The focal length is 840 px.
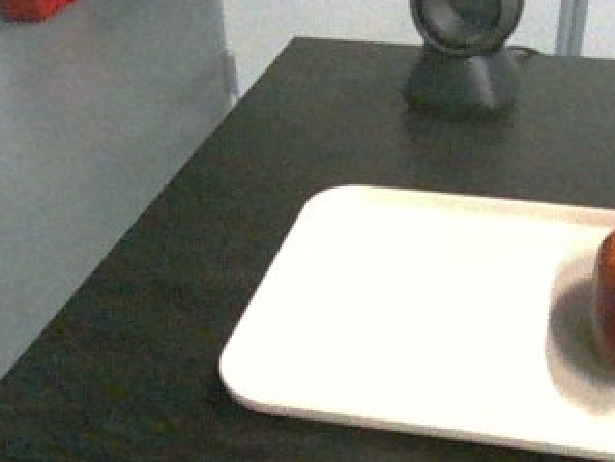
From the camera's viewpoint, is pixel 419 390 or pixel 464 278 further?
pixel 464 278

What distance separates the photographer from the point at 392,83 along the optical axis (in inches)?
29.89

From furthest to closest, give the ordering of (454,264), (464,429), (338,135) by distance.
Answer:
(338,135)
(454,264)
(464,429)

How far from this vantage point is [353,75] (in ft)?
2.57

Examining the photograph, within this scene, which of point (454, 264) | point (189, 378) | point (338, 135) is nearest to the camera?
point (189, 378)

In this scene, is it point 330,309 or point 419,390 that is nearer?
point 419,390

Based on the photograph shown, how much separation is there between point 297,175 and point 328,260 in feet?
0.40

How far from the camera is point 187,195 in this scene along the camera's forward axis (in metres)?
0.61

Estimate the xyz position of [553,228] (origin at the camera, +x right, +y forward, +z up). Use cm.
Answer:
(16.4, 54.2, 0.2)

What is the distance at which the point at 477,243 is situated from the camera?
0.53 m

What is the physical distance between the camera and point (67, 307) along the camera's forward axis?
507mm

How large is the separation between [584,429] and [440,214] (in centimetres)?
21.4

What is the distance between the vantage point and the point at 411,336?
45.7cm

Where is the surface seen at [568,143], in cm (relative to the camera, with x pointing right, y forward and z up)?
(20.6, 65.1, 6.9)

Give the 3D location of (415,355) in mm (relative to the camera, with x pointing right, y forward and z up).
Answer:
(59, 444, -67)

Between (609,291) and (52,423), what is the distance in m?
0.29

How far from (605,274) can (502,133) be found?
27.2 cm

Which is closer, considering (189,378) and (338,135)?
(189,378)

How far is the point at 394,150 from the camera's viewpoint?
0.66 meters

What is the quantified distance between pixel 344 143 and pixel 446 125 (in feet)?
0.28

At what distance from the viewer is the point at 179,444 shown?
407mm

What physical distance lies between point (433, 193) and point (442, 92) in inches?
6.24

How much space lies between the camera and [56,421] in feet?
1.40
